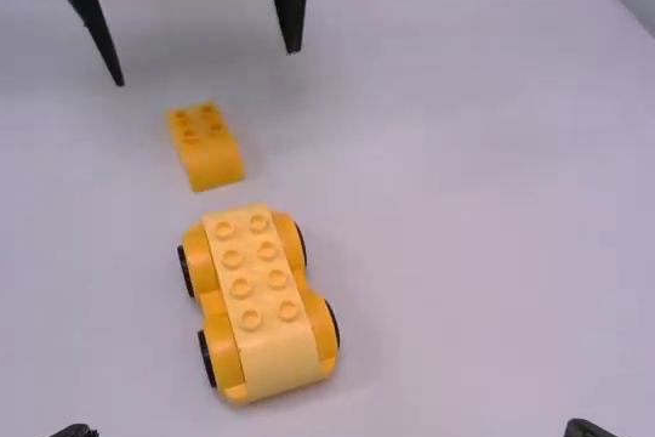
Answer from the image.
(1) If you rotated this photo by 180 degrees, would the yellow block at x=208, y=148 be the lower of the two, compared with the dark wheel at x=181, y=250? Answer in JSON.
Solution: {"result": "yes"}
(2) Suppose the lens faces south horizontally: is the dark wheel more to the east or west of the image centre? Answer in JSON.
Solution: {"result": "east"}
